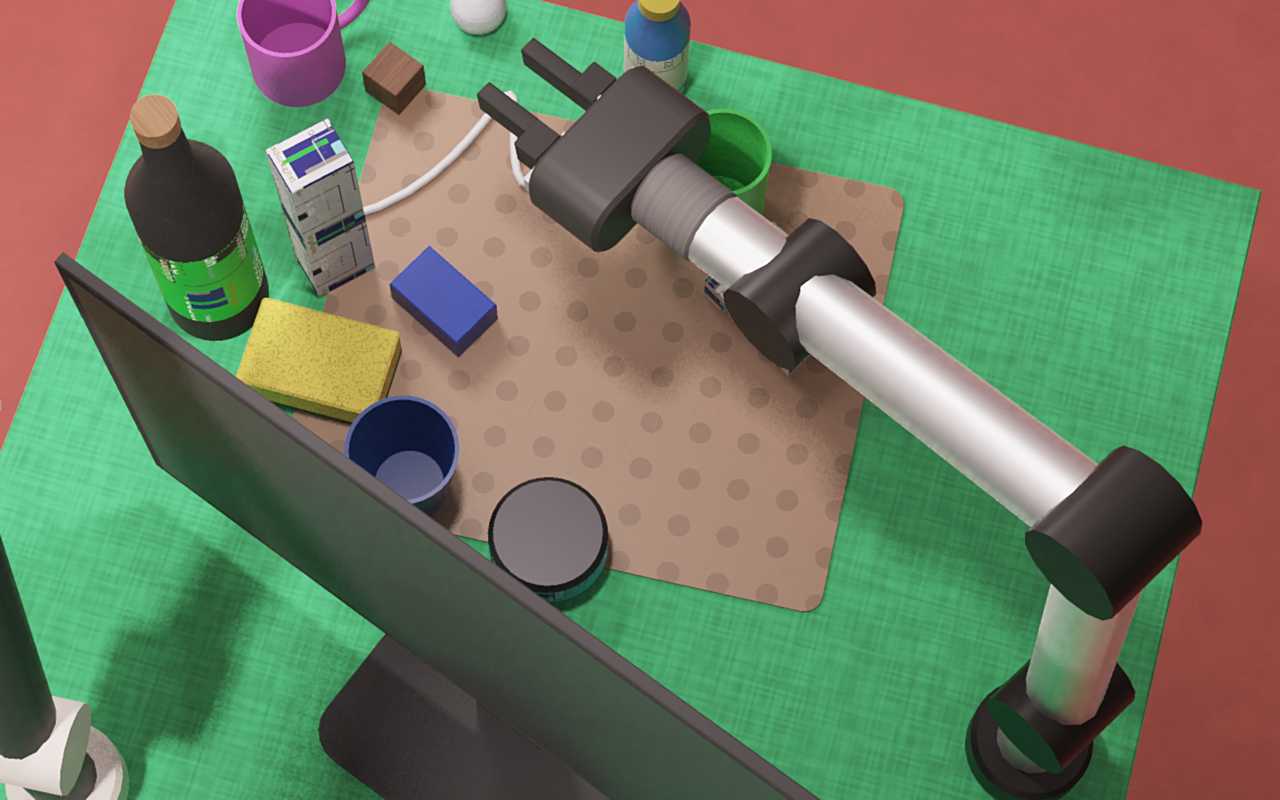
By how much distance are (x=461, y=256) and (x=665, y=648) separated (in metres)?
0.334

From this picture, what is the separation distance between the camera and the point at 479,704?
1823mm

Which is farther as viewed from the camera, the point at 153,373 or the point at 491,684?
the point at 491,684

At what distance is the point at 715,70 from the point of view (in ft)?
6.579

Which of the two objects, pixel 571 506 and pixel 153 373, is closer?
pixel 153 373

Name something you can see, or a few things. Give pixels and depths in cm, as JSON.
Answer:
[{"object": "block", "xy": [443, 301], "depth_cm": 190.3}, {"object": "box", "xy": [322, 206], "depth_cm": 180.0}]

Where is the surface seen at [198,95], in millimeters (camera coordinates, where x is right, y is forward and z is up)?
(-336, 1991, 232)

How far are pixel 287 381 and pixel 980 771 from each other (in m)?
0.561

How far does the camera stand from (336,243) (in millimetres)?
1867

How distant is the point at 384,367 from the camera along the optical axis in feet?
6.169

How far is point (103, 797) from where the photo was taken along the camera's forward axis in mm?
1775

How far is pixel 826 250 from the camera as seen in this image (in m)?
1.600

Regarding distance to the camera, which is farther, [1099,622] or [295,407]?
[295,407]

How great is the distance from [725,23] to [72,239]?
2.485 ft

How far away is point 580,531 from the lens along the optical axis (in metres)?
1.841

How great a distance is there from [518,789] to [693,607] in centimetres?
18.1

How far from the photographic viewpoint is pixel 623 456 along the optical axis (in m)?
1.897

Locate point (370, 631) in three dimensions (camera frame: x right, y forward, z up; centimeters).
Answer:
(-19.1, 185.3, -16.4)
